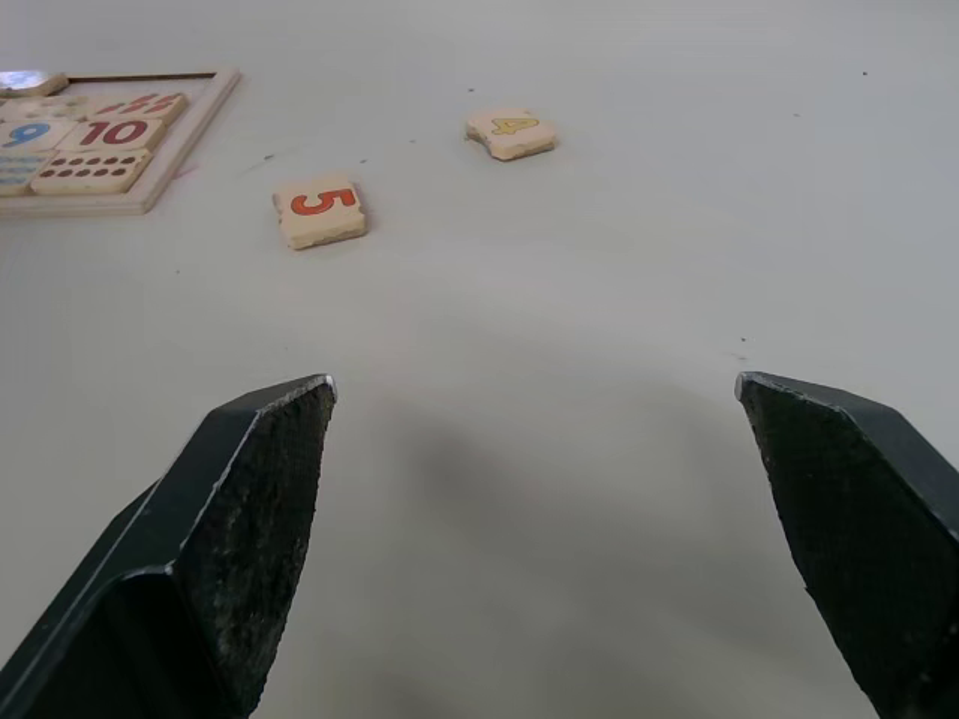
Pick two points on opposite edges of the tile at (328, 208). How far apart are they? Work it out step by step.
True size ≈ 2.6 cm
Edge pixels: (280, 219), (361, 202)
Size in pixels = √((361 − 280)² + (219 − 202)²) = 83 px
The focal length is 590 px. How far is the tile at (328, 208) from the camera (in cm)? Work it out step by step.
Distance from the camera = focal length × true size ÷ size in pixels = 590 × 2.6 ÷ 83 = 18.5 cm
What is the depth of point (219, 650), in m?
0.061
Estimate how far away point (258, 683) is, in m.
0.068
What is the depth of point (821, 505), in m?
0.076
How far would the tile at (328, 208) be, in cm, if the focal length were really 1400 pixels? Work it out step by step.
Distance from the camera = focal length × true size ÷ size in pixels = 1400 × 2.6 ÷ 83 = 43.9 cm
